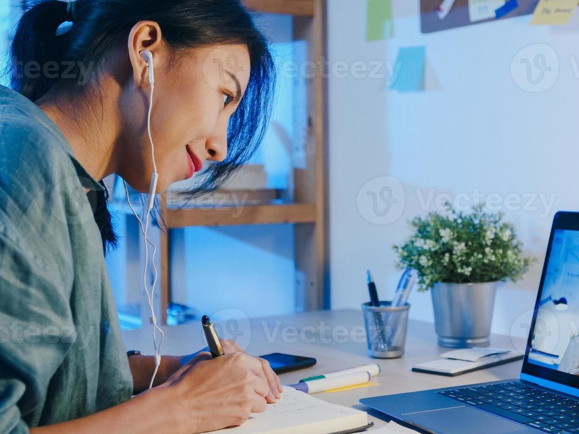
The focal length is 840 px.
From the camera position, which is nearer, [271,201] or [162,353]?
[162,353]

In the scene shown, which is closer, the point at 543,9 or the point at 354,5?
the point at 543,9

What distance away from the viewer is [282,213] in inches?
70.4

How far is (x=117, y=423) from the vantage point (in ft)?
2.55

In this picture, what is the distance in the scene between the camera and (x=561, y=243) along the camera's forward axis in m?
1.09

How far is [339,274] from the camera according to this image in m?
1.83

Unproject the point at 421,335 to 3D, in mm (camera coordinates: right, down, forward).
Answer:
(226, 203, 1416)

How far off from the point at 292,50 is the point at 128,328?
71 centimetres

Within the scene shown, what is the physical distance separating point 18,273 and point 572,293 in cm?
67

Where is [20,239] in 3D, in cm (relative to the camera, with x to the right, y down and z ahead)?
(-22, 2, 70)

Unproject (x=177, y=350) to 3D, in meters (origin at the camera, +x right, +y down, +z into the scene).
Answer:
(-0.17, 0.21, 1.32)

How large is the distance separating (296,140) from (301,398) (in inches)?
38.6

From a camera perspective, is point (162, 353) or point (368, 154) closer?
point (162, 353)

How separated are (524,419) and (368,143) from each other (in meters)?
0.96

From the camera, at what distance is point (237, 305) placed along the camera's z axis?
198 centimetres

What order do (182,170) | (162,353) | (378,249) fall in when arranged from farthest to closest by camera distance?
(378,249)
(162,353)
(182,170)

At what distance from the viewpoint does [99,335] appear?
841 mm

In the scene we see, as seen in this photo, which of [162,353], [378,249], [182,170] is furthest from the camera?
[378,249]

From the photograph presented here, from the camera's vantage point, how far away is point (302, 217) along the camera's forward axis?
182 cm

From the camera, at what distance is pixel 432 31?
158 centimetres

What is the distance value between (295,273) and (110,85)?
1.04m

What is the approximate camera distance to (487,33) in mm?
1469

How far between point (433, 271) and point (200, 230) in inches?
31.9
